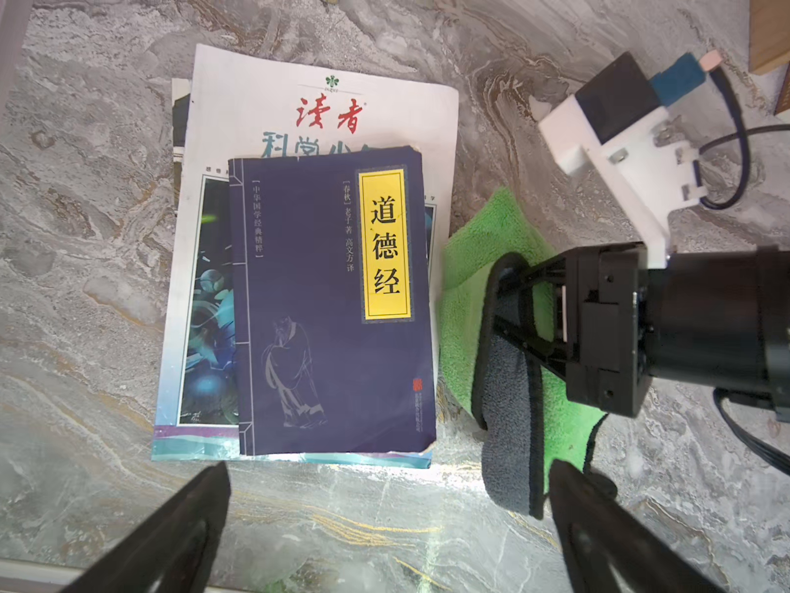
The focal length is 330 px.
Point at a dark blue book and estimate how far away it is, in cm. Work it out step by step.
Position in the image: (335, 381)
Edge pixels: (234, 309), (429, 298)
Apparent span = √((429 - 234)² + (309 - 298)²) = 195 px
True span ≈ 13.2 cm
Distance = focal length × true span / apparent span = 330 × 13.2 / 195 = 22.3 cm
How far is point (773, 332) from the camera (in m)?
0.122
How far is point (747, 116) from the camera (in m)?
0.301
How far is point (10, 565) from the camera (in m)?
0.223
